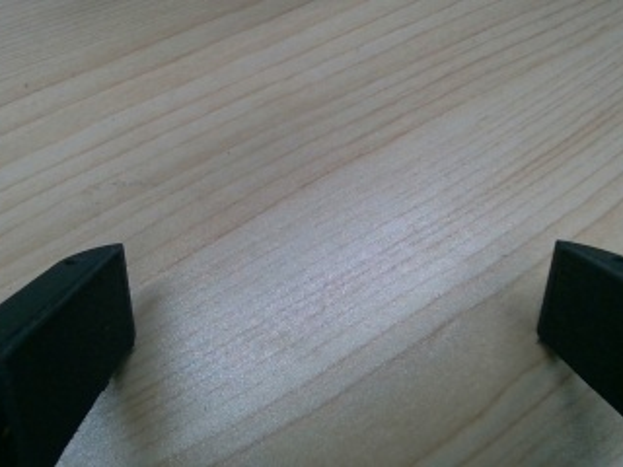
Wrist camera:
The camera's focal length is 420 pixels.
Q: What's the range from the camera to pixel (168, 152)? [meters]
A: 0.138 m, roughly.
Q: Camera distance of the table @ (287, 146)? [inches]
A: 5.5 in.
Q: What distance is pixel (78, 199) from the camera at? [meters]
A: Around 0.129 m.
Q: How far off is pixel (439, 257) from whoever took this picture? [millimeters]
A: Depth: 124 mm.
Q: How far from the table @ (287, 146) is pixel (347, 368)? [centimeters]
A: 7.3 cm or so.
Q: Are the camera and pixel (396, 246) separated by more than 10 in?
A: no
